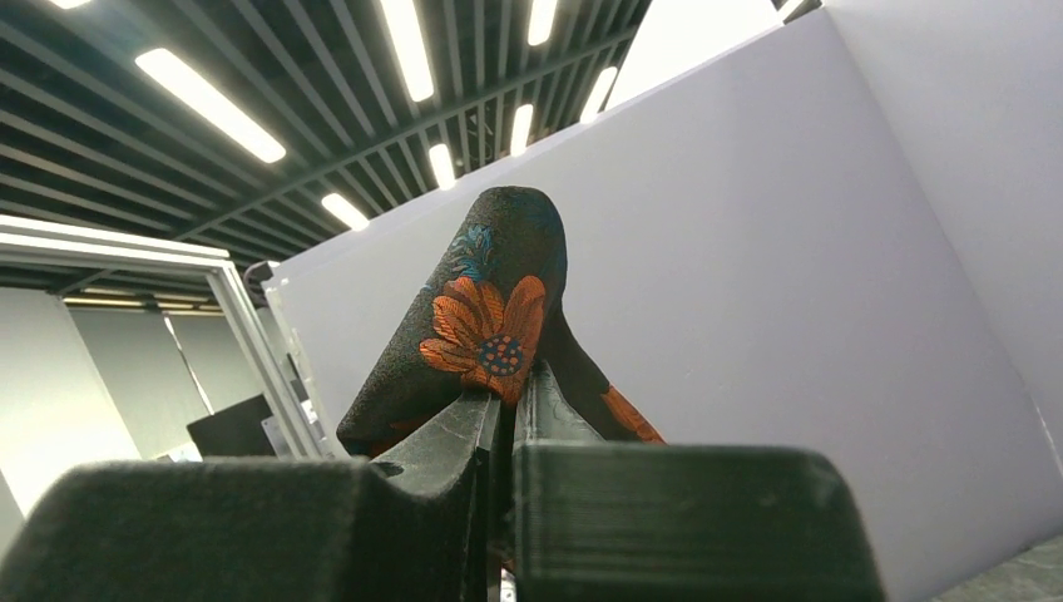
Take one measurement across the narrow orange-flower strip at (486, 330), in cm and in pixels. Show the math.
True span ≈ 2.5 cm
Edges: (434, 314), (536, 345)
Span in pixels = √((536 - 434)² + (345 - 314)²) = 107 px
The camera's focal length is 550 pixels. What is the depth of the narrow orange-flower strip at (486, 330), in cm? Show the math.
Depth = focal length × true span / span in pixels = 550 × 2.5 / 107 = 12.9 cm
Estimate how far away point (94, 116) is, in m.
2.428
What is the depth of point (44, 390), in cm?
315.9
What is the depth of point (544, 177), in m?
0.836
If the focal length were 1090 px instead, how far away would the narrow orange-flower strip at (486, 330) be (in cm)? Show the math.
Depth = focal length × true span / span in pixels = 1090 × 2.5 / 107 = 25.5 cm
